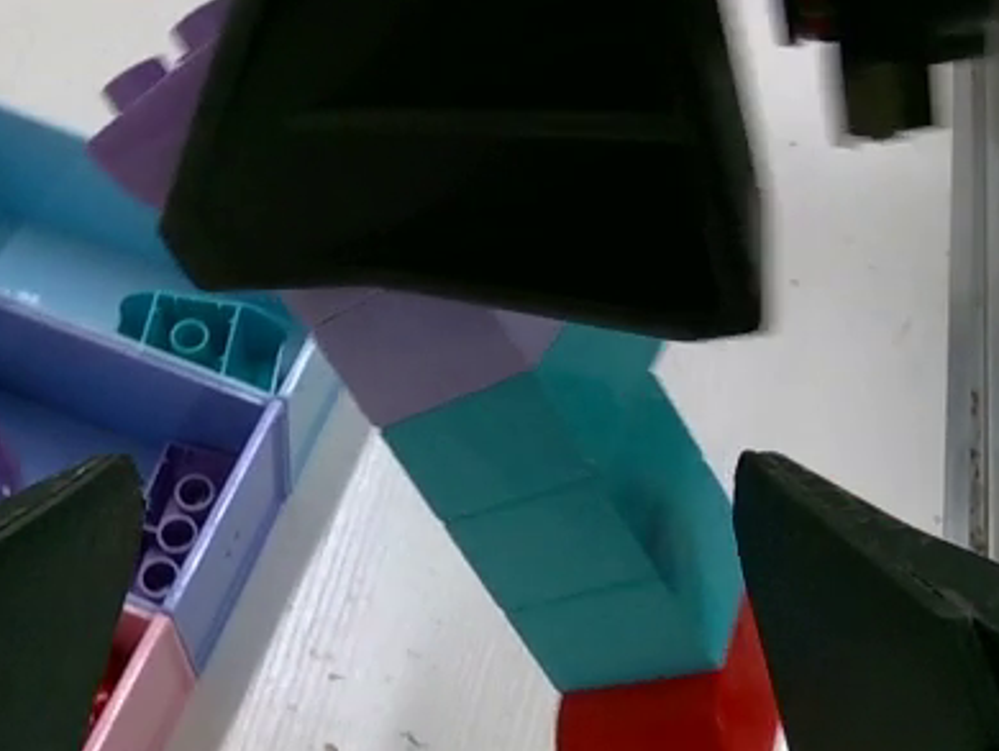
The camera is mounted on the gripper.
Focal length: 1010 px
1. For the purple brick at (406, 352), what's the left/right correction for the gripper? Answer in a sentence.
The side offset from the fingertips to the purple brick at (406, 352) works out to 0.3 cm left.
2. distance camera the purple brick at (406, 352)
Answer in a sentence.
The purple brick at (406, 352) appears at a camera distance of 15.0 cm.
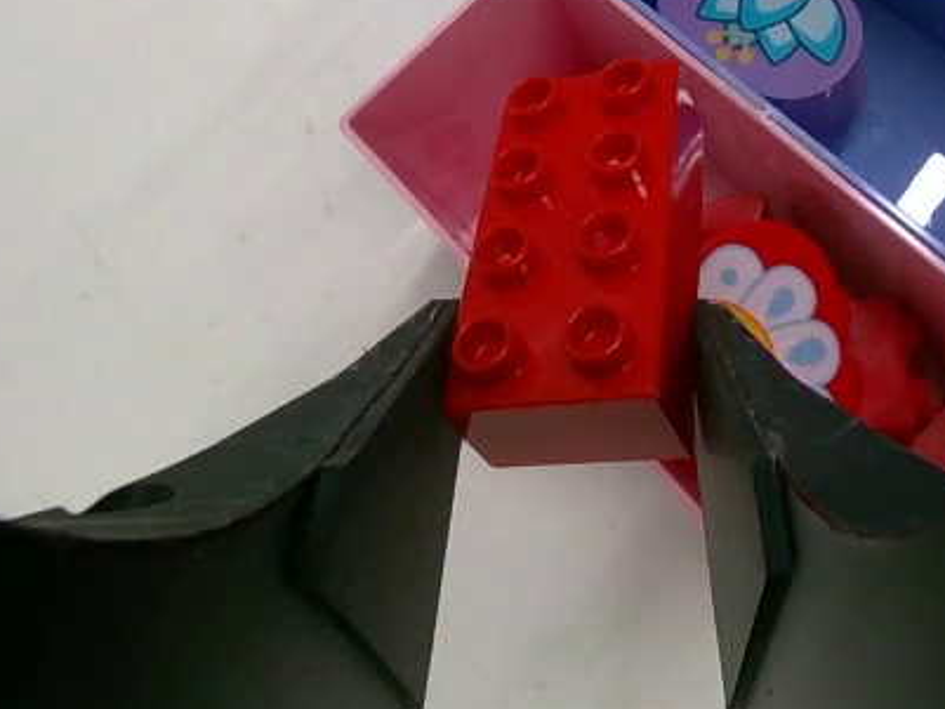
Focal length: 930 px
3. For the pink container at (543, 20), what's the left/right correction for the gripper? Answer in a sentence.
The side offset from the fingertips to the pink container works out to 1.3 cm left.
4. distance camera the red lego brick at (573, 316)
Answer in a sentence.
The red lego brick at (573, 316) appears at a camera distance of 12.3 cm.
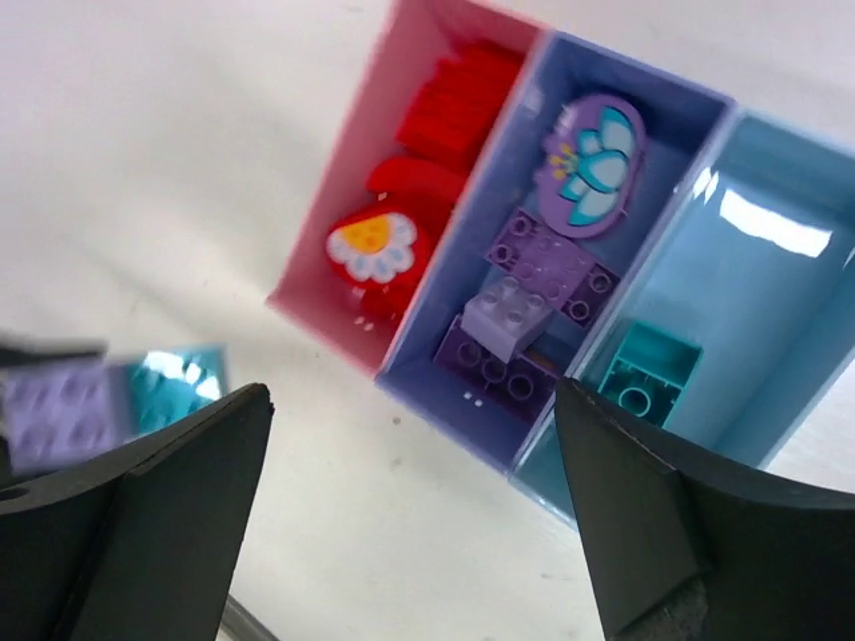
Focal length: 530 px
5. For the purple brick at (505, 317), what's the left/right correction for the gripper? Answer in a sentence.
The side offset from the fingertips to the purple brick at (505, 317) works out to 4.2 cm right.
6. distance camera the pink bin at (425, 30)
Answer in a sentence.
The pink bin at (425, 30) appears at a camera distance of 25.3 cm.
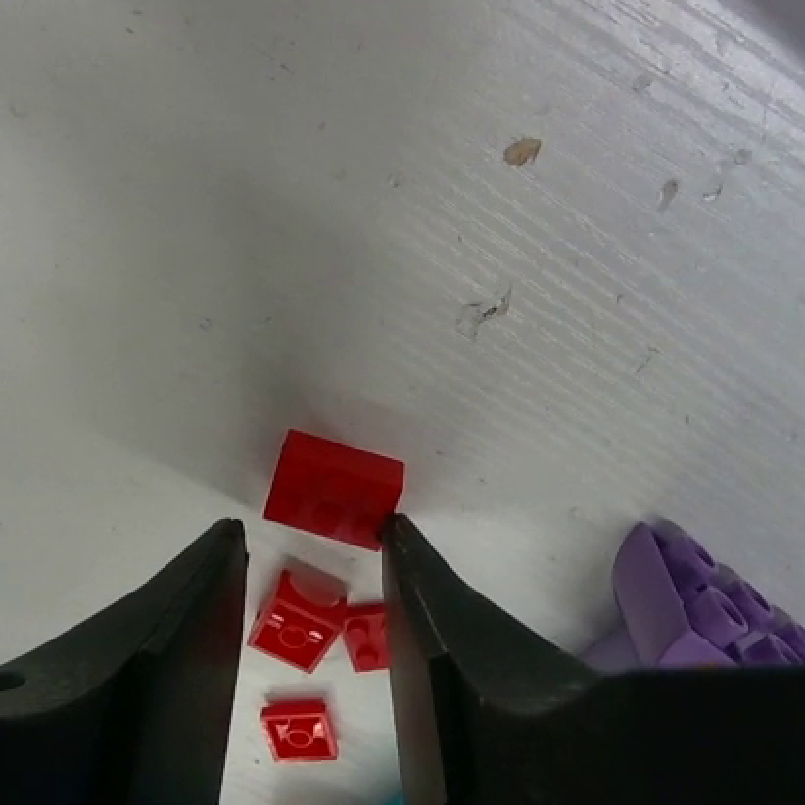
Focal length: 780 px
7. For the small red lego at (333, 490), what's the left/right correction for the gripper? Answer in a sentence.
The side offset from the fingertips to the small red lego at (333, 490) works out to 0.4 cm right.
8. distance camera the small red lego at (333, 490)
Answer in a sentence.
The small red lego at (333, 490) appears at a camera distance of 14.8 cm.
